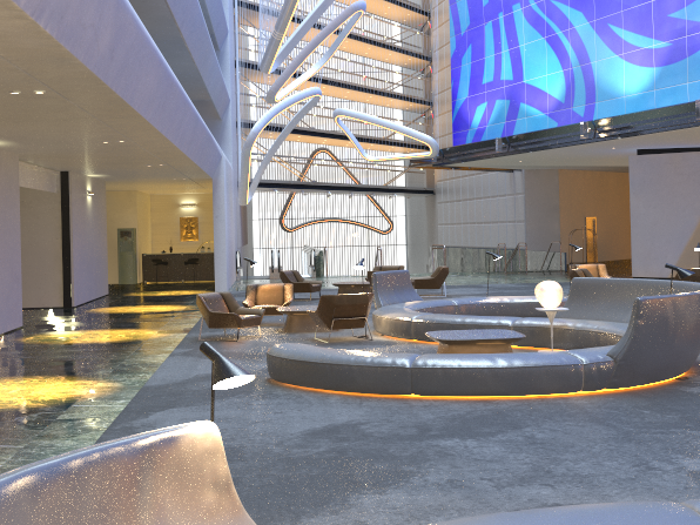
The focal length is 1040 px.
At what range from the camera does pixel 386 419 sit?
9.66 metres

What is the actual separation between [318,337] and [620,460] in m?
9.67

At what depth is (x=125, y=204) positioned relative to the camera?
38.3 metres

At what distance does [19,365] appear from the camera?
46.9 feet

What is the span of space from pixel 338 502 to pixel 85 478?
334cm

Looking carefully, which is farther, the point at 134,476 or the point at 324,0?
the point at 324,0

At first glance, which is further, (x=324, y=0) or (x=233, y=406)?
(x=324, y=0)

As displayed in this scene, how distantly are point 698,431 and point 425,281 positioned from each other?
703 inches

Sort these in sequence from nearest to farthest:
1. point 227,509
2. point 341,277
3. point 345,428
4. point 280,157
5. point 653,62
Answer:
point 227,509, point 345,428, point 653,62, point 341,277, point 280,157

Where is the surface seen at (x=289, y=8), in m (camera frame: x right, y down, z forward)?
(-1.42, -5.96, 24.22)

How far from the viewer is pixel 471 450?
829cm

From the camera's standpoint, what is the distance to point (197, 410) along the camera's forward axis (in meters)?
10.3

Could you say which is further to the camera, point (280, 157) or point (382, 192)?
point (382, 192)

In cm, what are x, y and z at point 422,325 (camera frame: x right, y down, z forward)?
(109, 96, 1593)

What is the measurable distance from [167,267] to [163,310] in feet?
47.6

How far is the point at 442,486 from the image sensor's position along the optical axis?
281 inches

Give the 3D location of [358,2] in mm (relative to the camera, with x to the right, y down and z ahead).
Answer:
(247, -7373, 29369)

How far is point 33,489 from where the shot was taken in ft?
11.2

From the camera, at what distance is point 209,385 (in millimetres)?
12003

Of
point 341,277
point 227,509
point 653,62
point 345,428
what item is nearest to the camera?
point 227,509

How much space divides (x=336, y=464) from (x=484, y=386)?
10.3 ft

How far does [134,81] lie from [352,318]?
5.49 metres

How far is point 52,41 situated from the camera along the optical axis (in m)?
8.83
